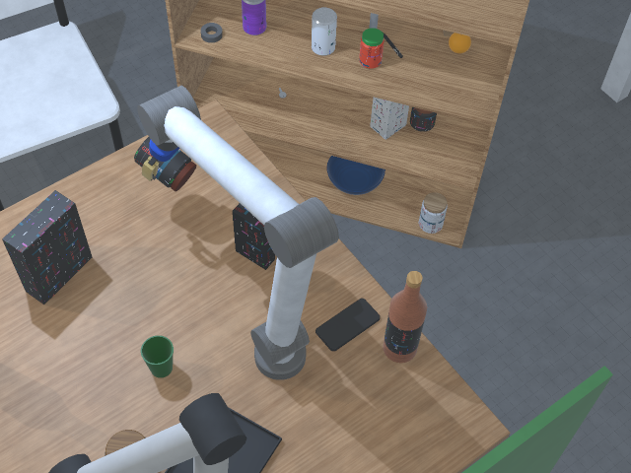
Between pixel (434, 109) and the bottle at (405, 320), the one more in the foreground is the bottle at (405, 320).
The camera's distance to the box at (48, 246) comes out to 2.08 metres.
In camera coordinates, the cup at (158, 355) has a depth of 2.11 metres.
